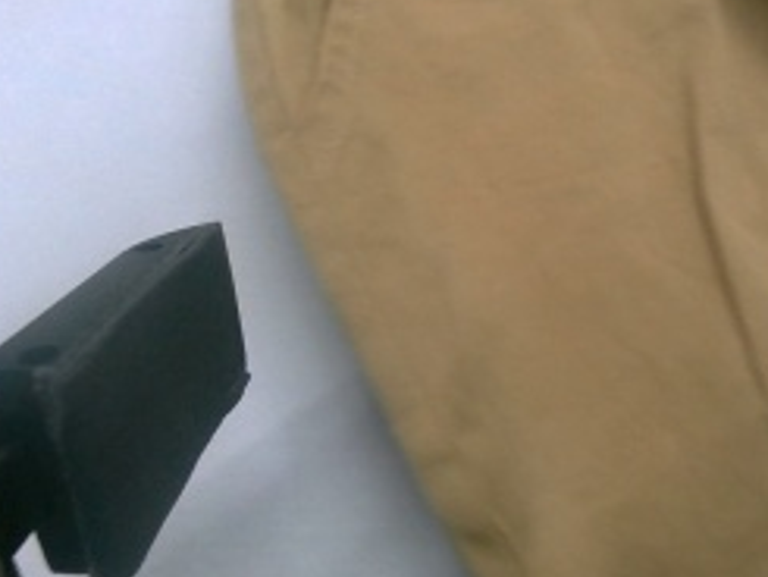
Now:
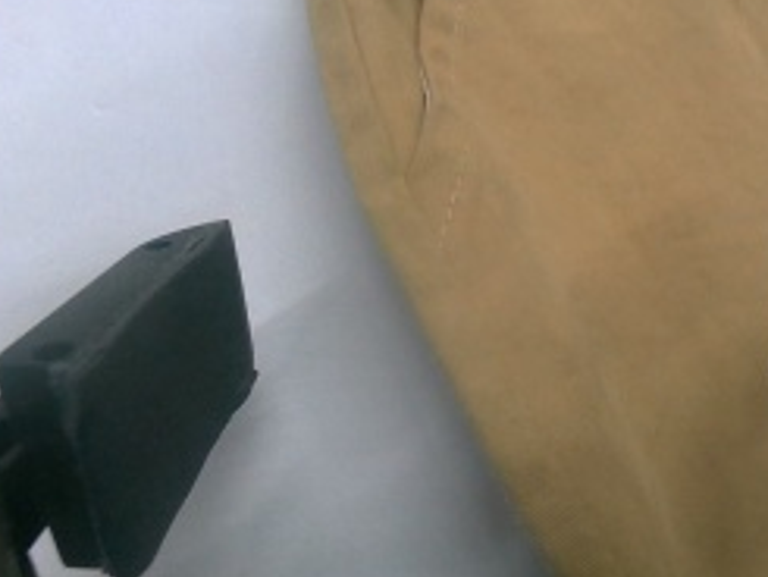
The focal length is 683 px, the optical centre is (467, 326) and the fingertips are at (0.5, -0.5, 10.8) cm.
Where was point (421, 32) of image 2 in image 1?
[324, 34]
